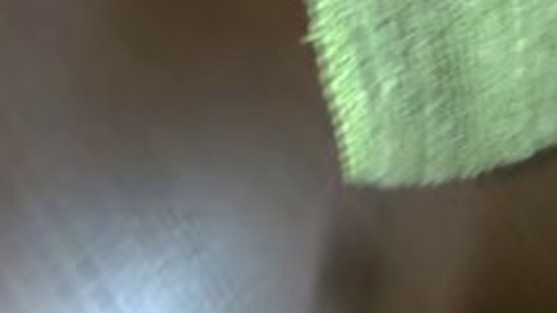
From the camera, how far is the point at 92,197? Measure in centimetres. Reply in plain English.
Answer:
Seen from the camera, the point at 92,197 lies at a depth of 15.8 cm.
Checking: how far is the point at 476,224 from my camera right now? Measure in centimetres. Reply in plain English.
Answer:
Relative to the camera, the point at 476,224 sits at a depth of 13.3 cm.
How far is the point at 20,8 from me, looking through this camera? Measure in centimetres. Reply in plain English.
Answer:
From the viewpoint of this photo, the point at 20,8 is 16.6 cm away.
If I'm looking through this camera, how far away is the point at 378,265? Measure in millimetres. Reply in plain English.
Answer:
The distance between the lens and the point at 378,265 is 138 mm.
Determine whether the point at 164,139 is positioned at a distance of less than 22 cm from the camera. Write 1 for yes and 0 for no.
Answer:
1
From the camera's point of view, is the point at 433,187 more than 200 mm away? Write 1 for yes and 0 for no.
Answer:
0
